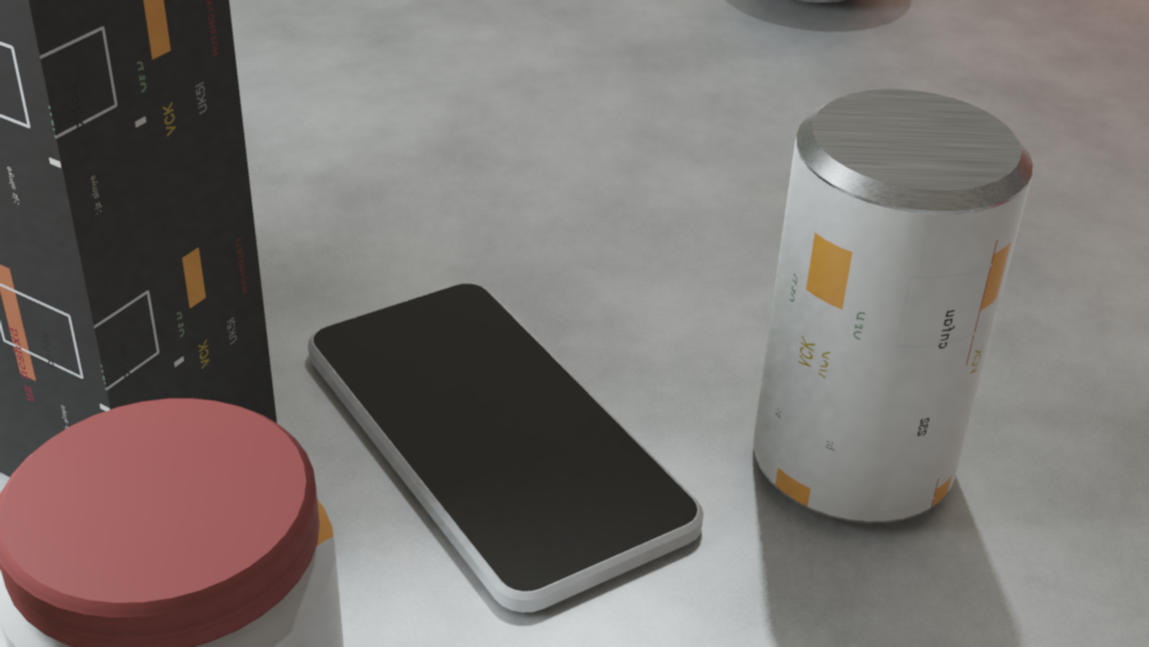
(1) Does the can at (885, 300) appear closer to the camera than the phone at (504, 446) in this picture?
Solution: yes
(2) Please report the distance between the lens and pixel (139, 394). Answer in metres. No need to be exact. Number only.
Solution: 0.42
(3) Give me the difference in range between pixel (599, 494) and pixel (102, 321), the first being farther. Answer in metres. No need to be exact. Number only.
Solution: 0.06
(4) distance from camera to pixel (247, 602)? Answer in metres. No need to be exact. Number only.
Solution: 0.29
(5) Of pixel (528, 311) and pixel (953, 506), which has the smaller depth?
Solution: pixel (953, 506)
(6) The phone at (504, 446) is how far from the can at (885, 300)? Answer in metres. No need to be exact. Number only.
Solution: 0.14
